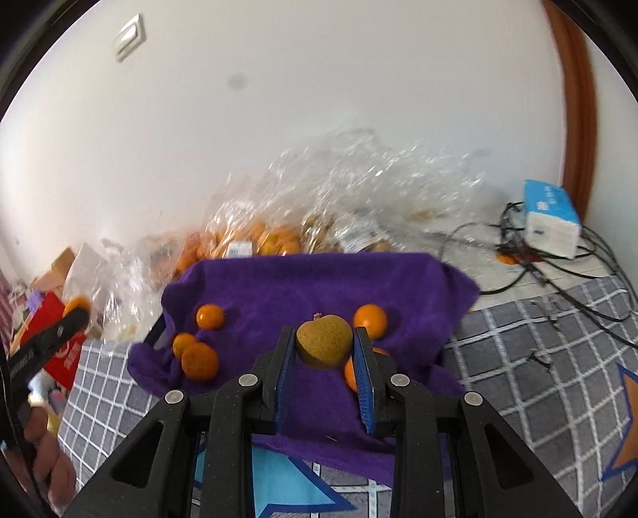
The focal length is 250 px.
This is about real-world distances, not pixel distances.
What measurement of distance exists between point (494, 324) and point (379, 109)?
0.33m

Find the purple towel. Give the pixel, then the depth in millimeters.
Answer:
(303, 287), 298 millimeters

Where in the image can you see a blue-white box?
[552,217]

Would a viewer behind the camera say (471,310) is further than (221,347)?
No

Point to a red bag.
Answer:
(62,353)

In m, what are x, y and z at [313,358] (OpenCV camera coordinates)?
(-0.005, 0.039, 0.105)

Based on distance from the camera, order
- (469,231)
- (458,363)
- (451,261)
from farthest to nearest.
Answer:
(469,231), (451,261), (458,363)

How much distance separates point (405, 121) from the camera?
312 millimetres

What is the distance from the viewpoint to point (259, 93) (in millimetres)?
303

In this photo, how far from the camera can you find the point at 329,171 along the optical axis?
1.130ft

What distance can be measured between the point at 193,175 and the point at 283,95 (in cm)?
22.7

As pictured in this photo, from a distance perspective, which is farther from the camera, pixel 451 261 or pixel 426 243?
pixel 426 243

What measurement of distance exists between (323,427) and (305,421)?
0.057ft

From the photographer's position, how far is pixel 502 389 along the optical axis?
14.7cm

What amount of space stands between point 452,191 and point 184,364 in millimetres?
389

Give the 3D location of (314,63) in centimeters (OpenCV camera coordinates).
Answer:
(-1.5, -30.8, 26.9)

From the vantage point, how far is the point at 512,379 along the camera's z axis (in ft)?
0.49

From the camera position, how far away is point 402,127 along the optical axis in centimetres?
31.9

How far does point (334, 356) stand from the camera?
10.5 cm

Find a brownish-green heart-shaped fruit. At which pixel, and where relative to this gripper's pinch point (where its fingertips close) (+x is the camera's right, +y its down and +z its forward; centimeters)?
(324,345), offset (-0.1, -0.3, -2.4)

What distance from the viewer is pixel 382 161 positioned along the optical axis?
303 mm
